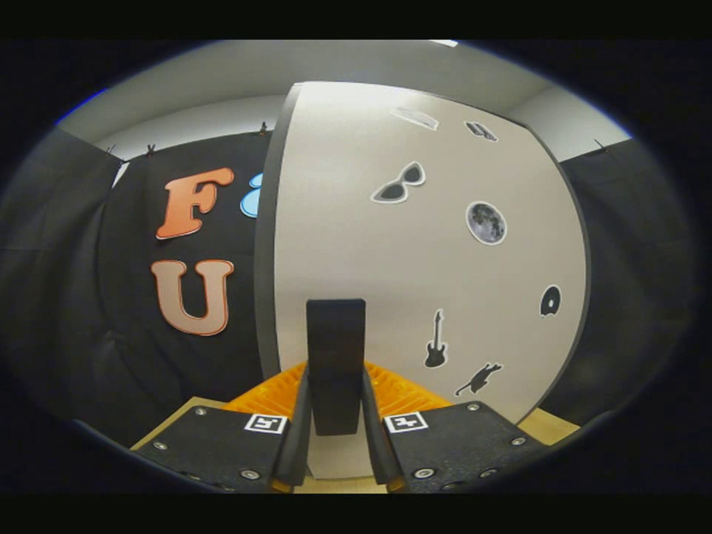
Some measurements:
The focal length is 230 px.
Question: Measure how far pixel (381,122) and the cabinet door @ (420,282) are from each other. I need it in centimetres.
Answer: 17.9 centimetres

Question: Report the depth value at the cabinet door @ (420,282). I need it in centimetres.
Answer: 17.3 centimetres

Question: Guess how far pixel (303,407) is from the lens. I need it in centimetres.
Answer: 8.3 centimetres

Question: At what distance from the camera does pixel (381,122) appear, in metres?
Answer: 0.174 metres

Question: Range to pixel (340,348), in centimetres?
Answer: 12.5 centimetres

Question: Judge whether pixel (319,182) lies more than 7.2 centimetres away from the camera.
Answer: yes

